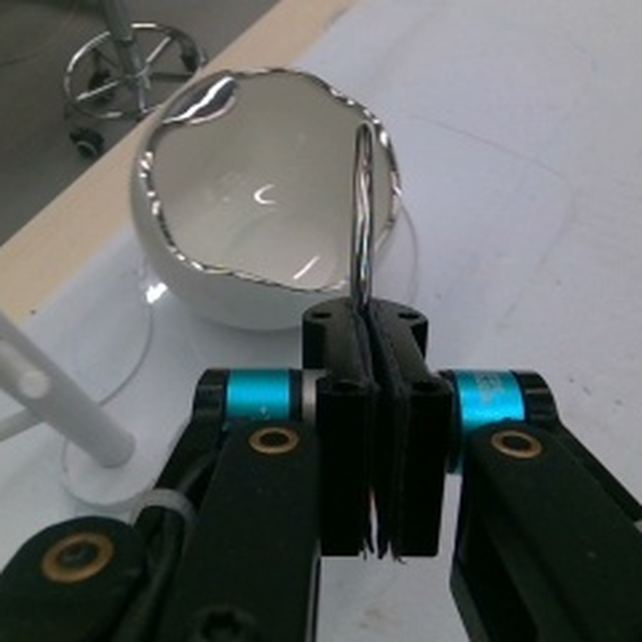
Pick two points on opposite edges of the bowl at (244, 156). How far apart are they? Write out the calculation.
Actual size ≈ 13.6 cm
Edges: (179, 298), (337, 92)
Size in pixels = √((337 - 179)² + (298 - 92)²) = 260 px
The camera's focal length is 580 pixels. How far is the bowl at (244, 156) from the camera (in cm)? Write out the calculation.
Depth = focal length × actual size / size in pixels = 580 × 13.6 / 260 = 30.3 cm
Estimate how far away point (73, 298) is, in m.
0.360
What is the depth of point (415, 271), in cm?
34.1
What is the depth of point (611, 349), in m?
0.319
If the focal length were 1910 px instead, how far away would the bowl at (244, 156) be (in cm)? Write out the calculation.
Depth = focal length × actual size / size in pixels = 1910 × 13.6 / 260 = 99.9 cm
